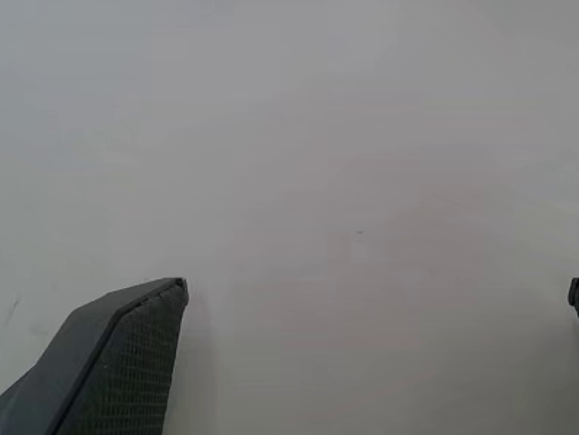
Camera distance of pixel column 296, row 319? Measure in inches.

around 4.2 in

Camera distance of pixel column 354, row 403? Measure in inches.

around 3.8 in

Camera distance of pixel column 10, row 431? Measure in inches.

around 2.3 in

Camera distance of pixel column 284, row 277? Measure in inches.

around 4.5 in

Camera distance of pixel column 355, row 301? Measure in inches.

around 4.3 in

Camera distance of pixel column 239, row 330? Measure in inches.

around 4.2 in

